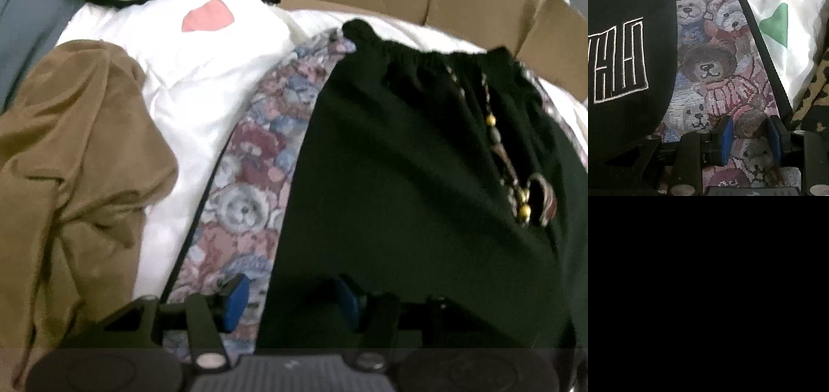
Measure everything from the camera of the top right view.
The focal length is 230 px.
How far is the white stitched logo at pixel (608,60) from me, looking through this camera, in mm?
200 millimeters

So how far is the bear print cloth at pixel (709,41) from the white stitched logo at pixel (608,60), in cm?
9.5 centimeters

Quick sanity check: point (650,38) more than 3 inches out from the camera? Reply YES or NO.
YES

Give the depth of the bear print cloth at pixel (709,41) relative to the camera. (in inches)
7.5 inches

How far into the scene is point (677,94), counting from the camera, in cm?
18.0 centimeters

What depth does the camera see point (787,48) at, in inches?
7.2 inches

